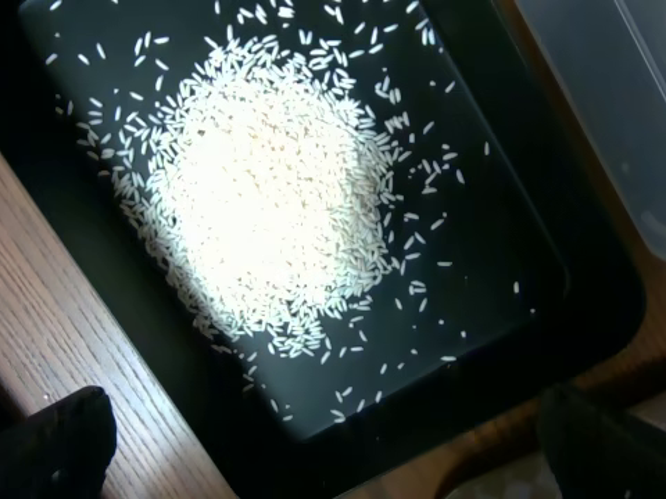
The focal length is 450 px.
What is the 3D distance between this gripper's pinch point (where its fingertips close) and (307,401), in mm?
136

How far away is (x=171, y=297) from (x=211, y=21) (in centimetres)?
12.7

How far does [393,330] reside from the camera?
216 mm

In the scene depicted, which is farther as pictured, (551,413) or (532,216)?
(532,216)

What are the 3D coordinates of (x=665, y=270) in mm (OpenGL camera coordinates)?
(154, -10, -211)

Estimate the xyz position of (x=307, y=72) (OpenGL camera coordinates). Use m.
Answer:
(-0.011, 0.078, -0.198)

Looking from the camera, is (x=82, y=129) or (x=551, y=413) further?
(x=82, y=129)

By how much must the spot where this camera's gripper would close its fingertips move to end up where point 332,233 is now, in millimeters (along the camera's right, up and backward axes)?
(3, 41, -114)

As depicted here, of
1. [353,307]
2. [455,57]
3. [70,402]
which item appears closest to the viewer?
[70,402]

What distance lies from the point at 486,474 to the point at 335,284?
0.124m

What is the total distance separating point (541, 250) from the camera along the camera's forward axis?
208mm

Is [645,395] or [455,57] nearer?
[455,57]

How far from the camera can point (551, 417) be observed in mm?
91

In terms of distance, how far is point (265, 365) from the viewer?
0.727 ft

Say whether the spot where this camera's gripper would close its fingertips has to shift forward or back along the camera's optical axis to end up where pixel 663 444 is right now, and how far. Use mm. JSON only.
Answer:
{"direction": "back", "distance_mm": 26}

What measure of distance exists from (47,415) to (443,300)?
6.71 inches

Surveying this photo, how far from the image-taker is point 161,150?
0.675ft

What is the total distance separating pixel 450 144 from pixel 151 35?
5.57 inches

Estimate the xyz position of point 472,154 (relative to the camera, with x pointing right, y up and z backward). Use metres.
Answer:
(0.062, 0.042, -0.201)

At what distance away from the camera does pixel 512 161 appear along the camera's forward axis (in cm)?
20.0

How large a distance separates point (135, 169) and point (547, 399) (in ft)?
0.626

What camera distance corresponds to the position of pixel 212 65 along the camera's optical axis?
199 mm

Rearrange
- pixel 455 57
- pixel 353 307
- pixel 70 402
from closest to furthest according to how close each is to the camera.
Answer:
pixel 70 402 → pixel 455 57 → pixel 353 307

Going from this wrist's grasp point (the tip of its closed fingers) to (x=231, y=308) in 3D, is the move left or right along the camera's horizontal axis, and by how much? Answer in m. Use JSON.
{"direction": "left", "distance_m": 0.046}

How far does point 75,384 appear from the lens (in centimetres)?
23.1

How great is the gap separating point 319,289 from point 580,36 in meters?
0.145

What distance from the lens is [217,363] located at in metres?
0.220
